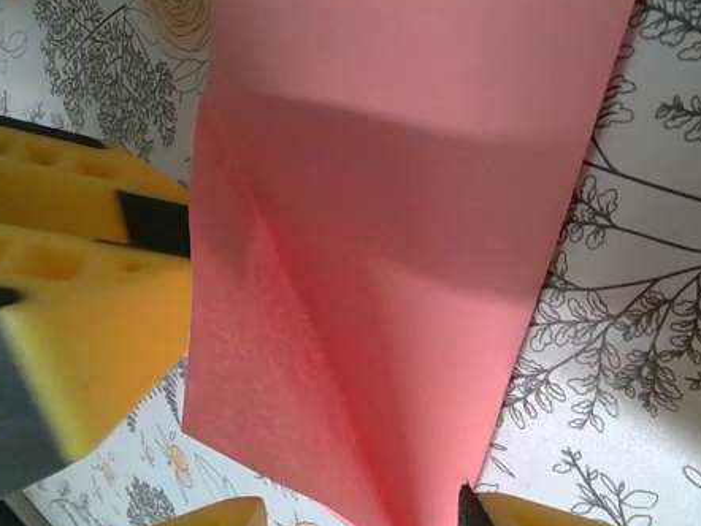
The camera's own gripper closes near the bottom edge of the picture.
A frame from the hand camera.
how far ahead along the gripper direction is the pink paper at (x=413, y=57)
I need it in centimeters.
~5.0 cm.

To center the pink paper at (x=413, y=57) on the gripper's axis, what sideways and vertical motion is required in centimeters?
Right 0.9 cm and up 6.2 cm.

